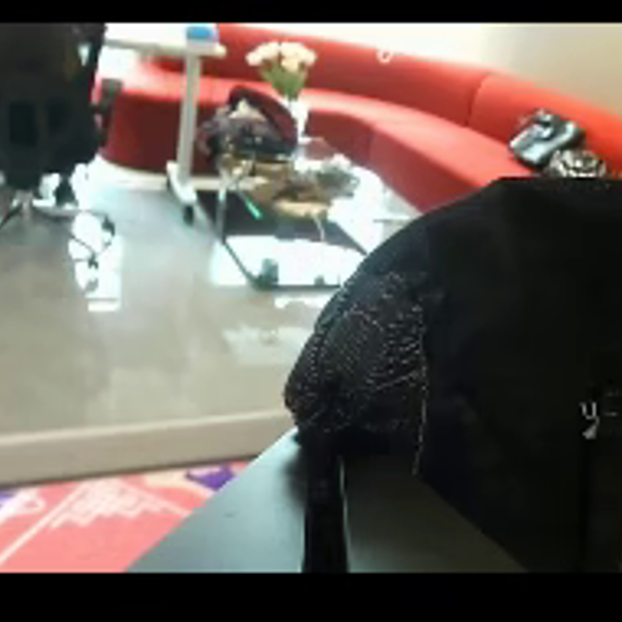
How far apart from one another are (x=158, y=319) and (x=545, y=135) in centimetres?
196.1

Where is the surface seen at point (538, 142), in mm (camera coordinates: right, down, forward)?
(936, -695, 3247)

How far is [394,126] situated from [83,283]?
1.648 m

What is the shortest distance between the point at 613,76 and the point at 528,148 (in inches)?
21.71

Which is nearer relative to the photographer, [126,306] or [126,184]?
[126,306]

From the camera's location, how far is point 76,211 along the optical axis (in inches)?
101.51

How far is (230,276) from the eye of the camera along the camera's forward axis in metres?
2.419

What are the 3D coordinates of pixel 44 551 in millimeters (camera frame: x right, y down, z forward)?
(-208, 188, 609)

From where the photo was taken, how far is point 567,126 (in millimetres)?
3297

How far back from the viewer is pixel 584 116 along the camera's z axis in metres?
3.390

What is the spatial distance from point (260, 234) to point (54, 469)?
210.1 centimetres

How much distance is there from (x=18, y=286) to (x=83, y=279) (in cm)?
18.0

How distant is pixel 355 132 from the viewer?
3420 mm

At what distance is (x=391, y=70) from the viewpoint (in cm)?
389.5

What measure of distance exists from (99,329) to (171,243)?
24.79 inches

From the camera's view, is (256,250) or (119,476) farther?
(256,250)

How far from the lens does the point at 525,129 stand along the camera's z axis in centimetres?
337.8

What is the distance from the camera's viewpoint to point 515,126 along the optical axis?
3.551 metres

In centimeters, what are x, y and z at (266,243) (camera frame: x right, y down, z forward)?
(-15.0, -22.8, 267.3)

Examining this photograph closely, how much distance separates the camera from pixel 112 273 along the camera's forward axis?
2.300 m

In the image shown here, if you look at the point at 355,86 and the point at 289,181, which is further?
the point at 355,86

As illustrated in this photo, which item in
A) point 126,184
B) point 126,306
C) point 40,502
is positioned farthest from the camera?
point 126,184

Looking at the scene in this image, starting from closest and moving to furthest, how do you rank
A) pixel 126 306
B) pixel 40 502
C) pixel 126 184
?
pixel 40 502 < pixel 126 306 < pixel 126 184
